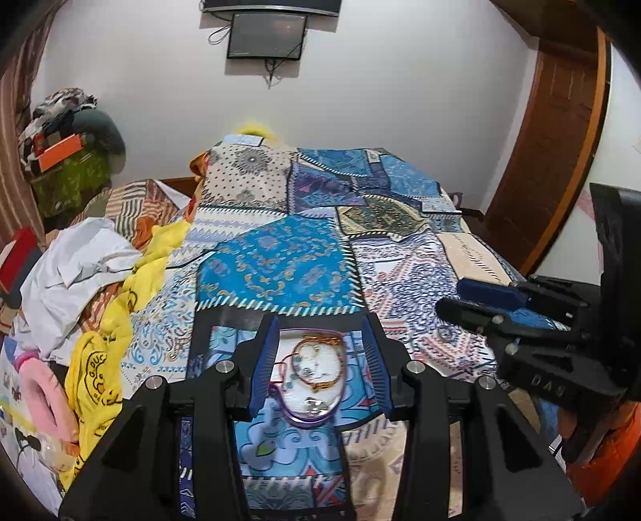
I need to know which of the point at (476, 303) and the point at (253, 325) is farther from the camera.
point at (253, 325)

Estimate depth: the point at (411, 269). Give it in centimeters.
35.0

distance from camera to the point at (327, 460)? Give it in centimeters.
16.2

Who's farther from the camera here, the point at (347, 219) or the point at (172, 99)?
point at (172, 99)

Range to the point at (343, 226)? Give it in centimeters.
49.7

